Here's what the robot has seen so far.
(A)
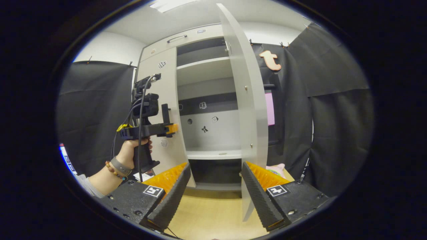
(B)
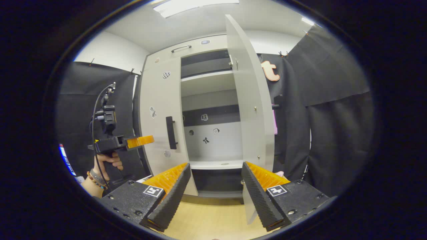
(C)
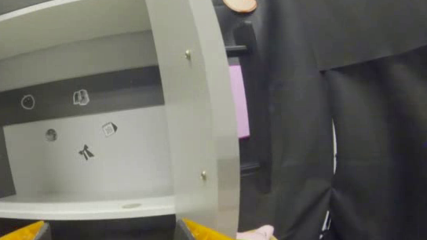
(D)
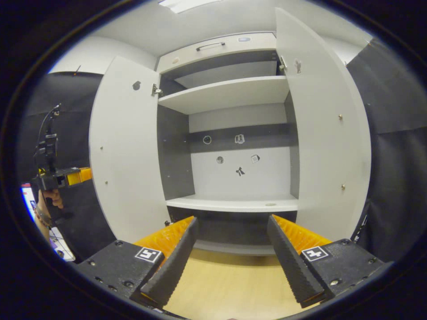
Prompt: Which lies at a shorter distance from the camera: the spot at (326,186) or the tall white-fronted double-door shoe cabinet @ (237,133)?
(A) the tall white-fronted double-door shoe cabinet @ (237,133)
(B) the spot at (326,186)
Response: B

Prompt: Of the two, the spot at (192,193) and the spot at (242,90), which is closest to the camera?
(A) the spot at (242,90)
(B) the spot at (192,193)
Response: A

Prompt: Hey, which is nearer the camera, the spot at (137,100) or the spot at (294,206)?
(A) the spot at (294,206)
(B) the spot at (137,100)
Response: A

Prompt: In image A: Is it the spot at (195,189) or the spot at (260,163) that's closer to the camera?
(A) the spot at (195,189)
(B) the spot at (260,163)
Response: B

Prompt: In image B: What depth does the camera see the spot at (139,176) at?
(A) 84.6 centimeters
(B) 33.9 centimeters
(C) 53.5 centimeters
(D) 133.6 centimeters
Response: A

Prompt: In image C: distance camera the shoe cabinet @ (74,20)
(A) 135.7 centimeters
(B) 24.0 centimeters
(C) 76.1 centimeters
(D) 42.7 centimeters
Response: D

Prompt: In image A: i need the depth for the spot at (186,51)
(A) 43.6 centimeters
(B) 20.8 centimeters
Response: A

